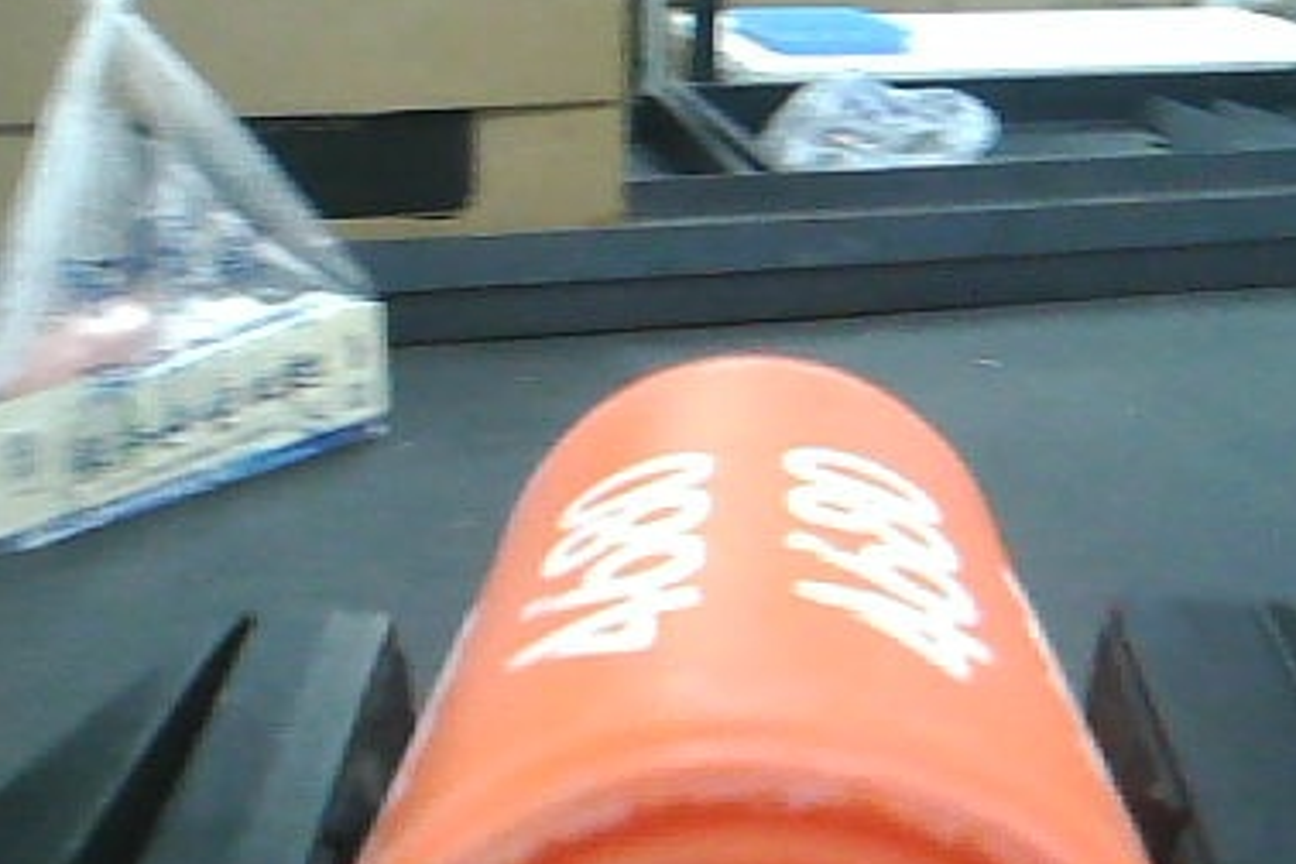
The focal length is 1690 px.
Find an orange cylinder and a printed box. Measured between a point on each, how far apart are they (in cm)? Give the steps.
Orange cylinder: pixel (745, 824), depth ≈ 8.8 cm
Printed box: pixel (142, 341), depth ≈ 83.3 cm
Gap across the image ≈ 28.4 cm
Depth gap = 83.3 - 8.8 = 74.5 cm
Total distance = √(gap across the image² + depth gap²) = √(28.4² + 74.5²) = 79.7 cm
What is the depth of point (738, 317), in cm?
114.7
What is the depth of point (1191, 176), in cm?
148.3
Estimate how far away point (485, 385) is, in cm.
103.8
